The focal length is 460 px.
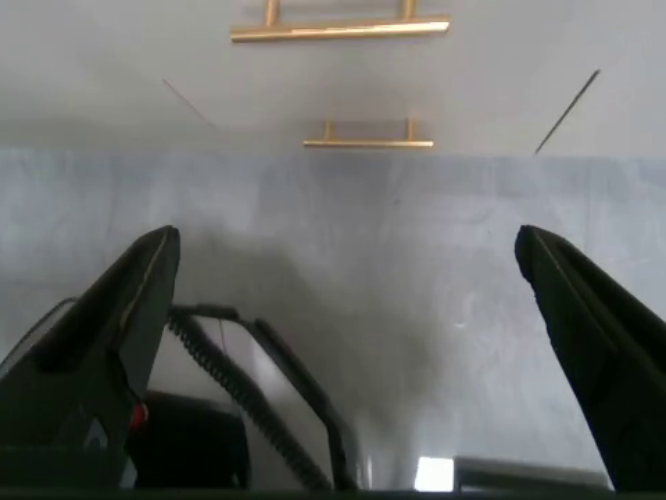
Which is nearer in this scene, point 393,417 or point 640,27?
point 640,27

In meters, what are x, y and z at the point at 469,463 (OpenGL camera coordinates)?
(0.184, -0.288, -0.621)

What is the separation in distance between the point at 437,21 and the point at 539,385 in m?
0.490

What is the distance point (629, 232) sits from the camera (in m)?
0.597

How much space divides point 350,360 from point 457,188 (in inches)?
11.38

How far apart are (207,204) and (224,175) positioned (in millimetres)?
53

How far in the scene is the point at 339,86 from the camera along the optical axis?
38.3cm

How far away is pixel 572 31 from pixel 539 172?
36.3cm

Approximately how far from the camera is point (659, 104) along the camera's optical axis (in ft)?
1.277

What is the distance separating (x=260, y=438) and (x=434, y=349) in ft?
0.975

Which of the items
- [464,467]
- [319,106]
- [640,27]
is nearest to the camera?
[640,27]

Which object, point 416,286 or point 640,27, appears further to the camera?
point 416,286

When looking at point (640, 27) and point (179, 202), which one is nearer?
point (640, 27)

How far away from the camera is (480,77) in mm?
353

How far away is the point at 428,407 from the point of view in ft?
2.061

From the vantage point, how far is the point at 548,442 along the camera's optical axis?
598 mm

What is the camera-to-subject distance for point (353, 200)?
0.671m

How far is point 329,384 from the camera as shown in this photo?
66.7cm

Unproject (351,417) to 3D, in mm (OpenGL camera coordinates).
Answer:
(26, -241, -657)

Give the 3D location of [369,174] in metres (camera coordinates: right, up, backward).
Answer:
(0.053, 0.111, -0.669)

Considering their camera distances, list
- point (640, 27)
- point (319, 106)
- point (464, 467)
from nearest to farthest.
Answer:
point (640, 27) → point (319, 106) → point (464, 467)

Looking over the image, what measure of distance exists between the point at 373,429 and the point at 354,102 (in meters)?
0.460

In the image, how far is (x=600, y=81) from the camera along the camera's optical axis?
1.162ft
